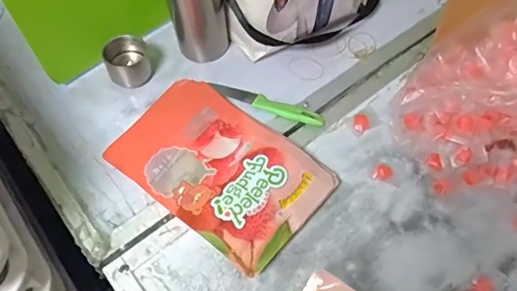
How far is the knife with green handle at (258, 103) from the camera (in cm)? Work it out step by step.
Edges: (209, 84), (324, 120)
Real span ≈ 17.1 cm
Span in the image = √((324 - 209)² + (120 - 84)²) = 121 px
Focal length ≈ 480 px
Distance from the camera = focal length · real span / span in the image = 480 · 17.1 / 121 = 67.8 cm
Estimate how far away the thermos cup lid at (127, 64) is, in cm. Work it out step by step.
Edges: (128, 34), (128, 88)
Real span ≈ 7.8 cm
Span in the image = 88 - 34 = 54 px
Distance from the camera = focal length · real span / span in the image = 480 · 7.8 / 54 = 69.3 cm
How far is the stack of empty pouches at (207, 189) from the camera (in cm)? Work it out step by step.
Edges: (148, 107), (298, 230)
Real span ≈ 24.6 cm
Span in the image = √((298 - 148)² + (230 - 107)²) = 194 px
Distance from the camera = focal length · real span / span in the image = 480 · 24.6 / 194 = 60.9 cm
